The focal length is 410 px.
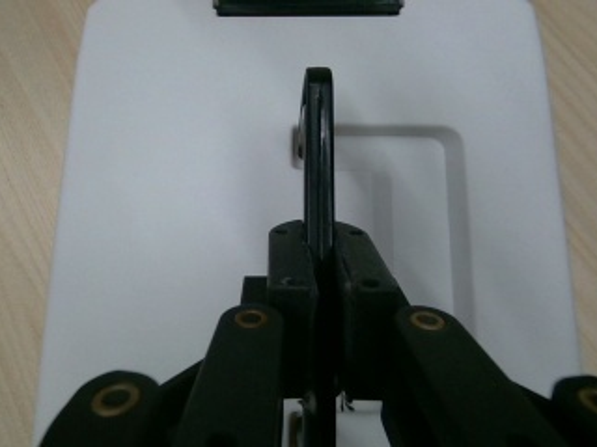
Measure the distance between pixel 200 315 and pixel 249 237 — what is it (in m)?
0.03

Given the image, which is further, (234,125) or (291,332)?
(234,125)

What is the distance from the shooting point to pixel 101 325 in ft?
0.37

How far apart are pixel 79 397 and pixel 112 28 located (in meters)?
0.14

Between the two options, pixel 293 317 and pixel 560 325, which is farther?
pixel 560 325

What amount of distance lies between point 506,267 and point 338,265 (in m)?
0.08

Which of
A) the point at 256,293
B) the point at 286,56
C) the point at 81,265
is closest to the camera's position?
the point at 256,293

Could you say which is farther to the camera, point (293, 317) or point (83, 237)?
point (83, 237)

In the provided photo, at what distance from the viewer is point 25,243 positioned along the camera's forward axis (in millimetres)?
160

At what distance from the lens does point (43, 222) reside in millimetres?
162

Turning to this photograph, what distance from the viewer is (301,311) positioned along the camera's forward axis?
0.08m

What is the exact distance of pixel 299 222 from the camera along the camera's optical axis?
0.404 feet

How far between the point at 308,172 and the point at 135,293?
0.06 metres

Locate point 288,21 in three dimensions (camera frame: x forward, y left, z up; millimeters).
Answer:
(148, 4, 74)

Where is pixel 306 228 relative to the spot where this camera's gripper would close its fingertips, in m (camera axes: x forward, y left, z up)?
(-0.010, 0.000, 0.005)

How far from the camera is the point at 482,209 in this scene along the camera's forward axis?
0.469 ft

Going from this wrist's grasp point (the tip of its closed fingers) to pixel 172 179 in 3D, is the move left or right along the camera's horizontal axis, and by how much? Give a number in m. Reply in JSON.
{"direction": "left", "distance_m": 0.042}

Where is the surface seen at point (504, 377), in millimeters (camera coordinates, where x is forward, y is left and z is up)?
(59, -29, -22)

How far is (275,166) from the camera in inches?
5.24

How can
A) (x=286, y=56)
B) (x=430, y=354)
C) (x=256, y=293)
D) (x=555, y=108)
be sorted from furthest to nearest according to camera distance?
(x=555, y=108) > (x=286, y=56) > (x=256, y=293) > (x=430, y=354)

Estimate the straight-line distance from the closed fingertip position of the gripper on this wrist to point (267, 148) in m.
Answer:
0.04

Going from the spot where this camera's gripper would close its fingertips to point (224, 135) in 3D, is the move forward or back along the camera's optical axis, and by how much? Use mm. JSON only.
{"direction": "forward", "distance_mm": 22}

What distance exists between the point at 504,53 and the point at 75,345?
17.3 cm

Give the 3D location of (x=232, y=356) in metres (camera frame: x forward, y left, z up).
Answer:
(0.061, 0.010, -0.020)

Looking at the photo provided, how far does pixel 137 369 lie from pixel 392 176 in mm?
105

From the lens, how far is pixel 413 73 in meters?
0.15

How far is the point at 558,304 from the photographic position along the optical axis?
139 mm
